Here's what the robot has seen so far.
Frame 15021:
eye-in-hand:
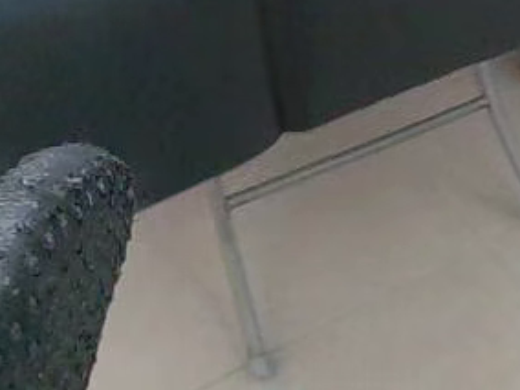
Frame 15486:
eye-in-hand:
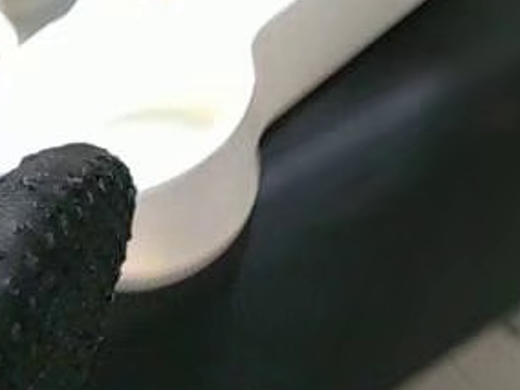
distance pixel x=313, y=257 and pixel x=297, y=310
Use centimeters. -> Approximately 1.7 centimeters.
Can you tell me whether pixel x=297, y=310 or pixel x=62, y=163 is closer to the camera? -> The nearer one is pixel x=62, y=163.
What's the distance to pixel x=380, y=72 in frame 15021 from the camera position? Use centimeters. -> Estimated at 35.3 centimeters.
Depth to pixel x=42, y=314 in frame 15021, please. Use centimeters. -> Estimated at 7.5 centimeters.
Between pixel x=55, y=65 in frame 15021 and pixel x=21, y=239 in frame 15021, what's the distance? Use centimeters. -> Somewhere around 23.1 centimeters.
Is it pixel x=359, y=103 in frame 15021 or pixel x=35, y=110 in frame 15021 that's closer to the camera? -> Pixel x=35, y=110 in frame 15021 sits closer.
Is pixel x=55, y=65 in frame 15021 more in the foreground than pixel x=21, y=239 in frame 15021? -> No
